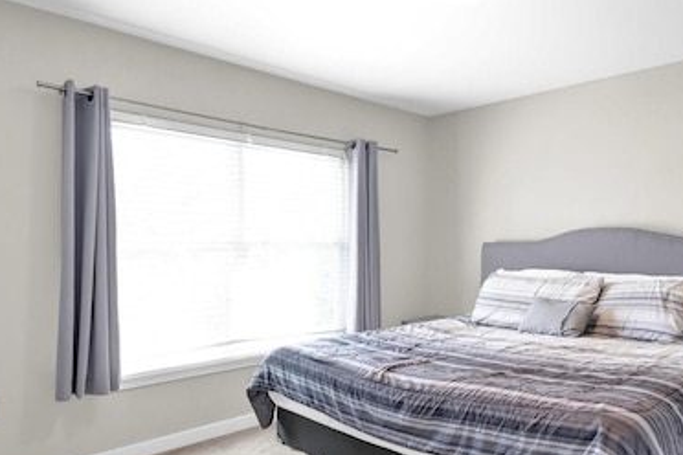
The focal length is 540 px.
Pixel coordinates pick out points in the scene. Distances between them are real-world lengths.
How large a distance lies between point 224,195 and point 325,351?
1.43 meters

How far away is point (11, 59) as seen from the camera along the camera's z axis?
9.62ft

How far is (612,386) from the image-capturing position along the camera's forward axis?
189 centimetres

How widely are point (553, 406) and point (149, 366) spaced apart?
8.02 ft

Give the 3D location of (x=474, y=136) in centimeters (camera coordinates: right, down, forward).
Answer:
(117, -79, 457)

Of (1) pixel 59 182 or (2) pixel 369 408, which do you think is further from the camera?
(1) pixel 59 182

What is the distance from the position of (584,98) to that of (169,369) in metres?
3.37

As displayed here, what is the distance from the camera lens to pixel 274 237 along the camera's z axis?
3.89m

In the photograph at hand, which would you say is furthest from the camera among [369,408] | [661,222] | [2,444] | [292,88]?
[292,88]

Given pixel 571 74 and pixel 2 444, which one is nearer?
pixel 2 444

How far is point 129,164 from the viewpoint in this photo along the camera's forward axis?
129 inches

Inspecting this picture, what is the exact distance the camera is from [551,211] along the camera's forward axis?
397 cm

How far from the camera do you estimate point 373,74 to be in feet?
12.7

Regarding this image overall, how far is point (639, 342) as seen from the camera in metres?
2.74

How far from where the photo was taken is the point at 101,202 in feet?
9.94

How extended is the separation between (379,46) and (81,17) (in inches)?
63.6

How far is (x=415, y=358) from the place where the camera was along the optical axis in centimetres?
249

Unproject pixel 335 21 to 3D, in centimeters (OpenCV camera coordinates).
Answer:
(-1, -113, 303)

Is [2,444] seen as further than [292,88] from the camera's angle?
No

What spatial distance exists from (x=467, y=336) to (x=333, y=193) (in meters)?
1.70

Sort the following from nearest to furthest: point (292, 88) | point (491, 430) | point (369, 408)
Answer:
point (491, 430) < point (369, 408) < point (292, 88)

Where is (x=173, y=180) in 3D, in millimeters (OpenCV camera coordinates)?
(-989, -276, 3442)

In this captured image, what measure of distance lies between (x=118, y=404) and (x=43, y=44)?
1938 millimetres
